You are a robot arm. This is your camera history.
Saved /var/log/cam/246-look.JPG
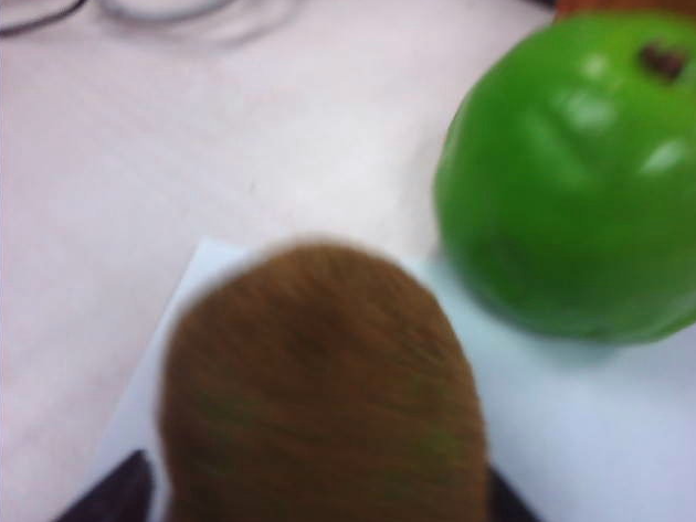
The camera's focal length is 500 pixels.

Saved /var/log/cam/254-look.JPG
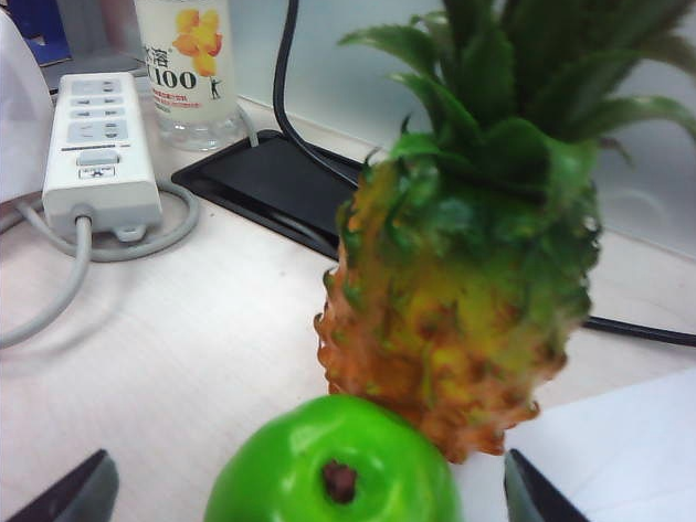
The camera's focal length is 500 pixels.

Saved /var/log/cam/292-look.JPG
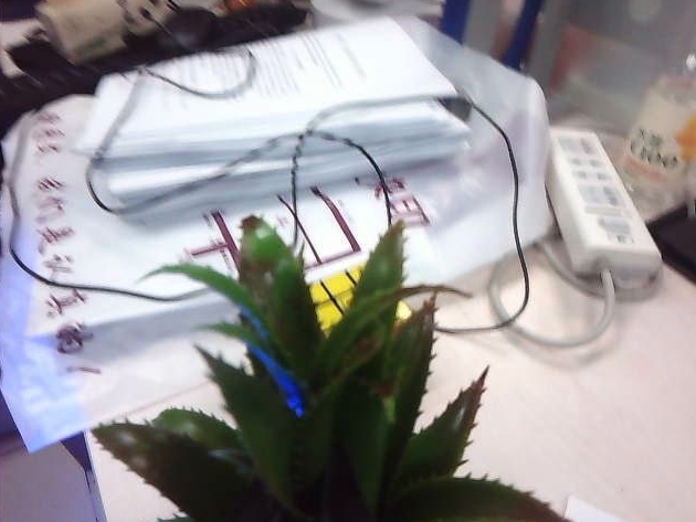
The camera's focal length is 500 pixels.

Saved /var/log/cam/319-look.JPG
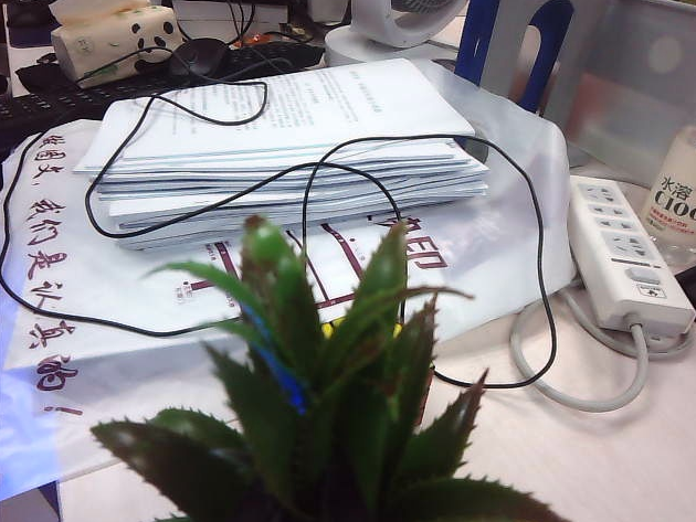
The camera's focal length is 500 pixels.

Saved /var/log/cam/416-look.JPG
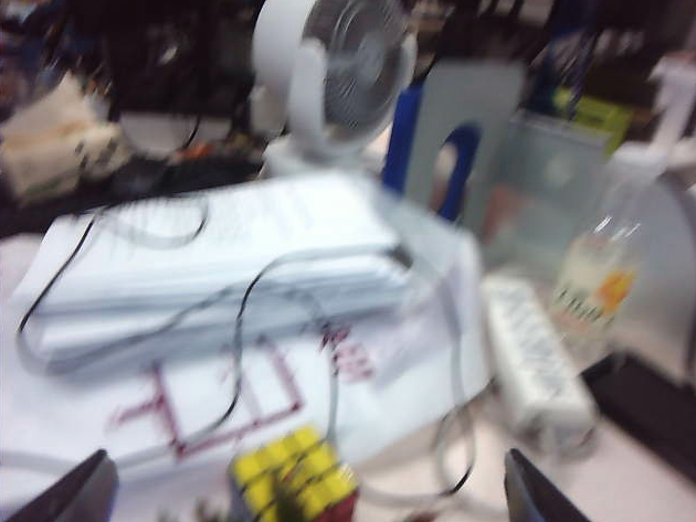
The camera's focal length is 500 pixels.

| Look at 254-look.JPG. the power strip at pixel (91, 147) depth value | 30.3 centimetres |
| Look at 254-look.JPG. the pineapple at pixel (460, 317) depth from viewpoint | 14.7 centimetres |
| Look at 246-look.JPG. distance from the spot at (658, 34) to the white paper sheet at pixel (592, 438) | 9.0 centimetres |
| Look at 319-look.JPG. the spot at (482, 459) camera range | 29.8 centimetres |
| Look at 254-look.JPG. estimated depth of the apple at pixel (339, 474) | 13.1 centimetres |
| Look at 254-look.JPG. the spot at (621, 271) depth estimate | 32.1 centimetres |
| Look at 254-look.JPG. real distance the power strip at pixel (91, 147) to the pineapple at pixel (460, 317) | 25.6 centimetres |
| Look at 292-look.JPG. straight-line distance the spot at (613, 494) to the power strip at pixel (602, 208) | 22.3 centimetres |
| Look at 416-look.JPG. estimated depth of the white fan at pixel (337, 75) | 69.6 centimetres |
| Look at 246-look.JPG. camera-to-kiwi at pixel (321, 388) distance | 8.8 centimetres |
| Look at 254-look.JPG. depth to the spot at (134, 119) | 34.4 centimetres |
